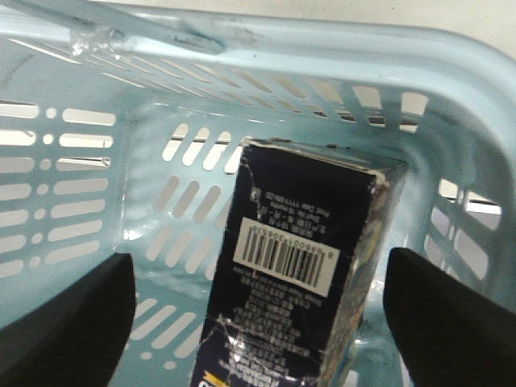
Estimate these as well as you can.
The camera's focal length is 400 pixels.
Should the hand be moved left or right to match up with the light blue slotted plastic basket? left
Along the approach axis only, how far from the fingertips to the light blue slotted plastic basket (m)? 0.205 m
